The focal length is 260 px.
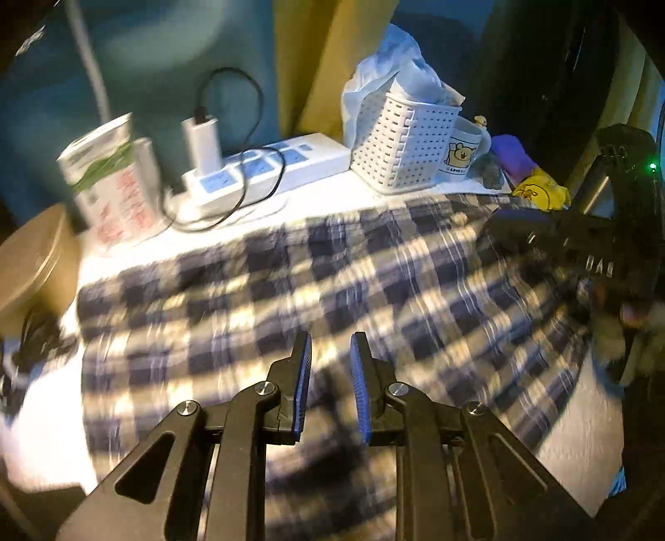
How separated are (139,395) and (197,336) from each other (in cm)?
5.9

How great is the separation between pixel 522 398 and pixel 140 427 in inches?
10.33

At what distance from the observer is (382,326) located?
16.5 centimetres

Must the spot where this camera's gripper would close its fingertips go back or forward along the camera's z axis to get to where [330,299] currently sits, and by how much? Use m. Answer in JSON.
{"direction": "forward", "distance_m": 0.045}

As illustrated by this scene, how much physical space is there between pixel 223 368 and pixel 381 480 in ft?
0.38

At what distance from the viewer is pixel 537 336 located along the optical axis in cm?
16.0

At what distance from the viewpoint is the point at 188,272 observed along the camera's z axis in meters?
0.17

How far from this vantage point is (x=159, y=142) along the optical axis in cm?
19.3

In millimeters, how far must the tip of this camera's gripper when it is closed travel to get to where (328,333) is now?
30

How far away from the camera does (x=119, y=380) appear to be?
116 millimetres

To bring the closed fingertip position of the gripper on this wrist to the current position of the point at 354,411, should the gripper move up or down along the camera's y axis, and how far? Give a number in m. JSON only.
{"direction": "down", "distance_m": 0.043}

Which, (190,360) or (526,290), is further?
(526,290)

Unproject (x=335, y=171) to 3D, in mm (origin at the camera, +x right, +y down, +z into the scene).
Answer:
(8, -120, 281)

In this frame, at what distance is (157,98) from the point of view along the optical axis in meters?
0.15

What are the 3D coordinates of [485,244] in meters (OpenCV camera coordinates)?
(0.143, -0.027, 0.201)

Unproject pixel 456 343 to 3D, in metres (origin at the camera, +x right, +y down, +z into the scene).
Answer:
(0.090, 0.049, 0.160)

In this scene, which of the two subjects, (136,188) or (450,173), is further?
(450,173)

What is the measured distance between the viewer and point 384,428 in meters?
0.06

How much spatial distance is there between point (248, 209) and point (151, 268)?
0.359 ft

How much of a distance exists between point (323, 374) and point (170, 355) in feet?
0.33

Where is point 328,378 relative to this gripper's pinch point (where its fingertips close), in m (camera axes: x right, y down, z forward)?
(0.000, 0.027, 0.012)

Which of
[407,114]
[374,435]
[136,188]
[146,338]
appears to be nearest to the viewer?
[374,435]

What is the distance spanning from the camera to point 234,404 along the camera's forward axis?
0.221ft

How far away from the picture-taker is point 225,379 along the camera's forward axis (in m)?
0.14

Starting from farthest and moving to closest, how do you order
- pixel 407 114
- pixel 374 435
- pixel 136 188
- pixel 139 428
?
pixel 407 114, pixel 136 188, pixel 139 428, pixel 374 435

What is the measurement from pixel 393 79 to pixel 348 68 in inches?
2.29
